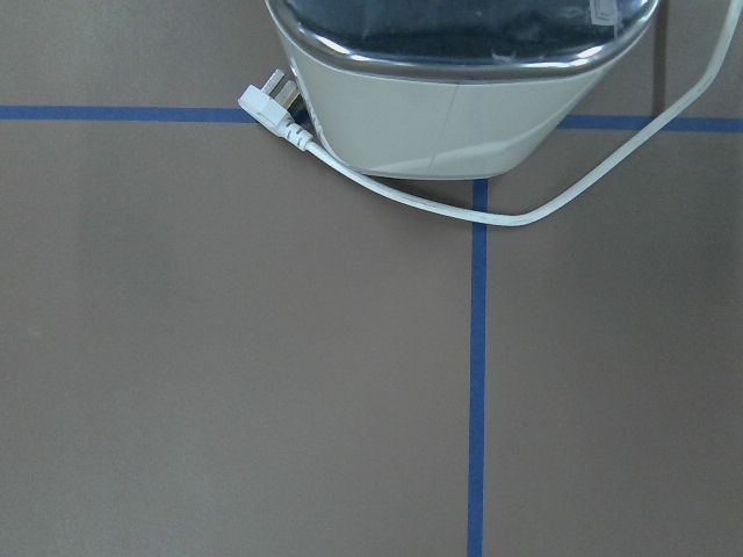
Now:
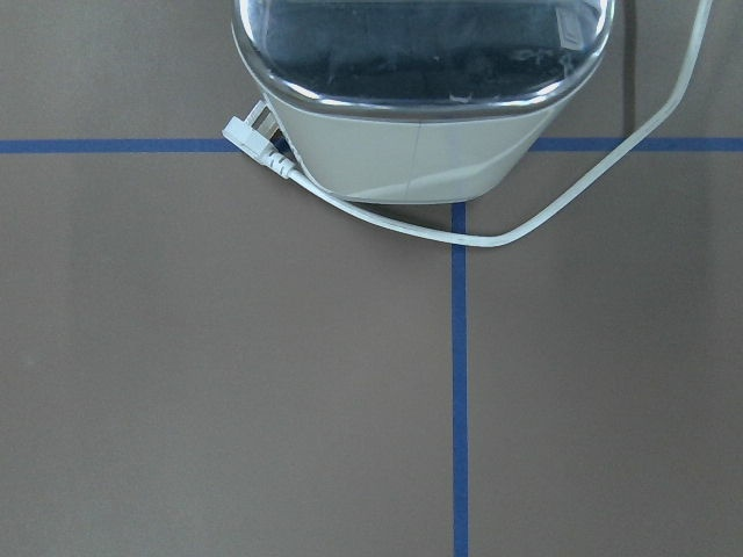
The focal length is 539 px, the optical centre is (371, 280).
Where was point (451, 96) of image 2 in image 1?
[493, 54]
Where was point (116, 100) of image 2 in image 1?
[128, 66]
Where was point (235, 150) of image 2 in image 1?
[250, 120]
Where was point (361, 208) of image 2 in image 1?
[380, 183]
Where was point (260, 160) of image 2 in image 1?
[277, 131]
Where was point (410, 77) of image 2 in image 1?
[450, 33]
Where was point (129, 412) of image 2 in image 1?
[137, 388]
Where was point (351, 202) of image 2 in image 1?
[370, 176]
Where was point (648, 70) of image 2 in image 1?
[680, 46]
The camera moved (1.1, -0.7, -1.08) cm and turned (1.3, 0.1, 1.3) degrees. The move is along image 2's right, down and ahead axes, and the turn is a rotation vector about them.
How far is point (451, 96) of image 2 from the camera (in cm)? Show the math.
Match in image 1: (493, 54)
Lens distortion: small
Without the rotation = (493, 54) rotated by (-1.3, -0.1, -1.3) degrees = (486, 66)
Parallax in x = 486 − 451 = 35 px
Pixels from centre = 486 − 371 = 115 px
Depth = (focal length × move right − pixels from centre × move ahead) / parallax = (539 × 1.1 − 115 × (-1.08)) / 35 = (592.9 − (-124.2)) / 35 = 717.1 / 35 = 20.5 cm
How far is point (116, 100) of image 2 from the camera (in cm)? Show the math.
Match in image 1: (128, 66)
Lens distortion: small
Without the rotation = (128, 66) rotated by (-1.3, -0.1, -1.3) degrees = (124, 85)
Parallax in y = 85 − 100 = -15 px
Pixels from centre = 85 − 280 = -195 px
Depth = (focal length × move down − pixels from centre × move ahead) / parallax = (539 × (-0.7) − (-195) × (-1.08)) / (-15) = (-377.3 − 210.6) / (-15) = -587.9 / (-15) = 39.2 cm
